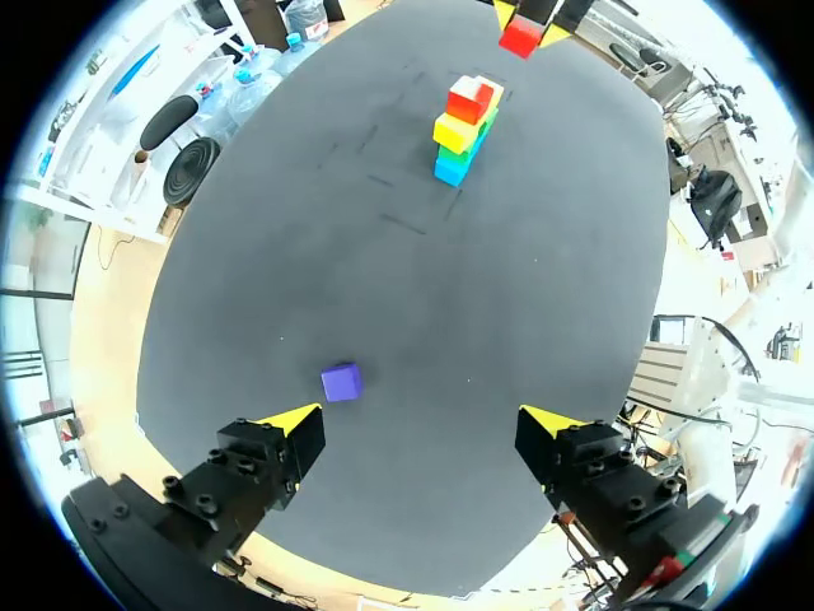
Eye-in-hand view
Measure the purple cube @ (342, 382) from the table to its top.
3 centimeters
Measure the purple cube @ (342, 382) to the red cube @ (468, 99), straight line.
27 centimeters
